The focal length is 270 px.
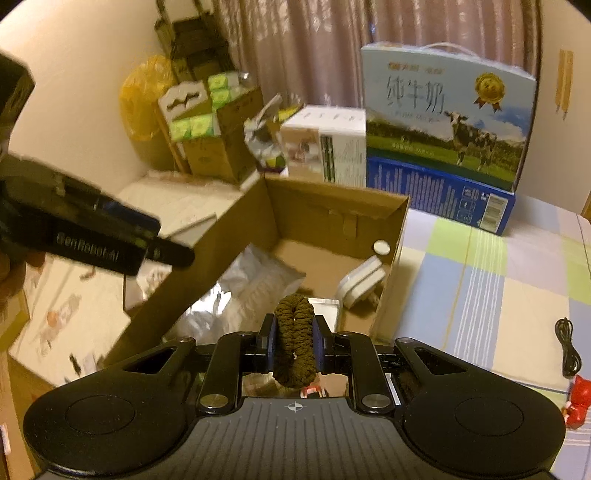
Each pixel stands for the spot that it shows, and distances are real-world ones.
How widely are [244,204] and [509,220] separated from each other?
49.9cm

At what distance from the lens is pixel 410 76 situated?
12.62 inches

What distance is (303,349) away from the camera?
12.4 cm

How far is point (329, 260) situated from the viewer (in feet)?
1.401

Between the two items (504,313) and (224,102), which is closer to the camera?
(504,313)

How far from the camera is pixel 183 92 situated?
1.207 metres

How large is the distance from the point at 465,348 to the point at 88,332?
3.345 ft

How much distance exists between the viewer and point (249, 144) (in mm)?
1105

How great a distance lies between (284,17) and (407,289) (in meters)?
1.612

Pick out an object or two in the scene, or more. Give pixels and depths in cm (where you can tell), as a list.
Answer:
- box (332,206): 36.9 cm
- brown braided hair tie (295,339)
- pouch (240,291): 28.8 cm

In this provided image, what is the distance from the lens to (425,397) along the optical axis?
0.055 metres

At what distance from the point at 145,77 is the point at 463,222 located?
152.7cm

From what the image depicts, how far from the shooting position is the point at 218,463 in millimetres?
38

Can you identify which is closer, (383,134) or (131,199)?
(383,134)

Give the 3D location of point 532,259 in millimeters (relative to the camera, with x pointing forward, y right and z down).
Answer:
(354, 420, 8)

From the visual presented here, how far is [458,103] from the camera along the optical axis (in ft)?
1.007

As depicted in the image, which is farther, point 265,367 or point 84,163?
point 84,163

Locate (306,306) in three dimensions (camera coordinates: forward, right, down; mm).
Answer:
(146, 6, 27)
